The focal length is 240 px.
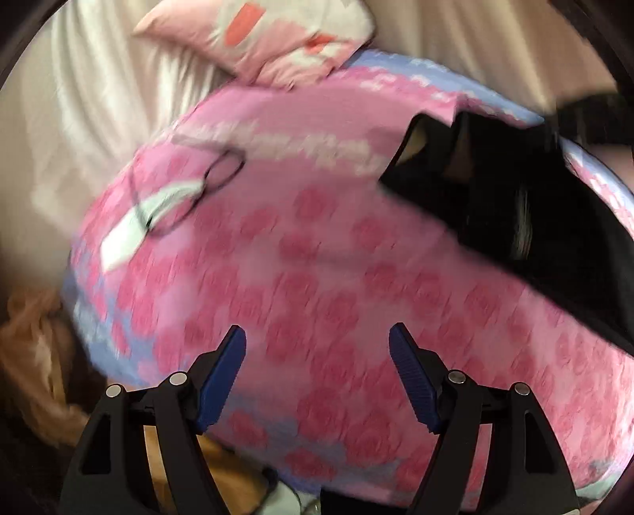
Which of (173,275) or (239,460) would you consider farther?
(173,275)

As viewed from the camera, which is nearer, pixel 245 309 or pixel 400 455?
pixel 400 455

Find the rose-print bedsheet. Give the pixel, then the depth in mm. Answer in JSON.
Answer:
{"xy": [317, 277], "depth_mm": 176}

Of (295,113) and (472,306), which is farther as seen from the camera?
(295,113)

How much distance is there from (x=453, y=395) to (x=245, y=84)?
1.714ft

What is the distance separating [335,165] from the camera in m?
0.229

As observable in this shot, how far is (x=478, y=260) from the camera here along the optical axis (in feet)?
0.569

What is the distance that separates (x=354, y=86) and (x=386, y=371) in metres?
0.411

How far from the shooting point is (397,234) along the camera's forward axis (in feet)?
0.617

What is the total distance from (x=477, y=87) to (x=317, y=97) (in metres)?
0.395

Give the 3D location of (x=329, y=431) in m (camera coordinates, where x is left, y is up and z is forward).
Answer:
(-0.007, -0.103, 0.127)

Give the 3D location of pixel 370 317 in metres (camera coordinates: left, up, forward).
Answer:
(-0.035, -0.035, 0.160)

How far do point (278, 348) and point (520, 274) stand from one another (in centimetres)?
21.1

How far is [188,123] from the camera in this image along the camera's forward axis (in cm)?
31.9

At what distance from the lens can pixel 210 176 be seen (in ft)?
0.781

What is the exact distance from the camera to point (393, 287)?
16.9 centimetres

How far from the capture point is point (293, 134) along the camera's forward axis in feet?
0.859

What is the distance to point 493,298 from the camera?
15.8 cm
